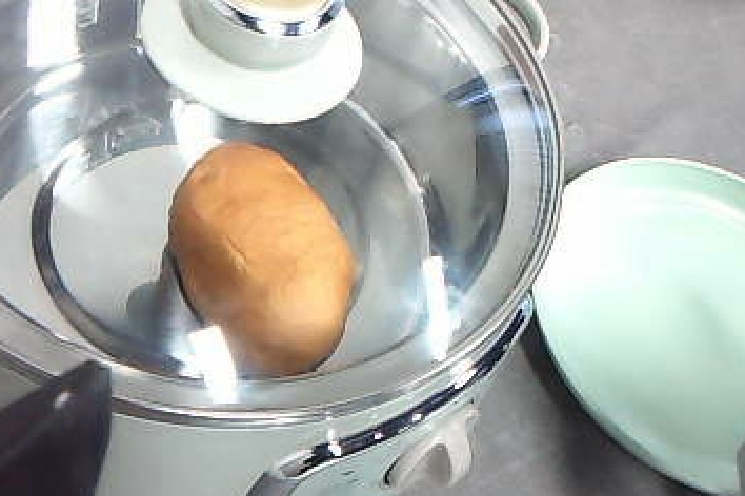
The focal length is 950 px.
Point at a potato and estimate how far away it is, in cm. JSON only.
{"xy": [259, 251], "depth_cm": 33.9}
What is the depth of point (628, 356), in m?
0.493
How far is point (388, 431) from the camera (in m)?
0.297
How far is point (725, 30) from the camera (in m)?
0.690
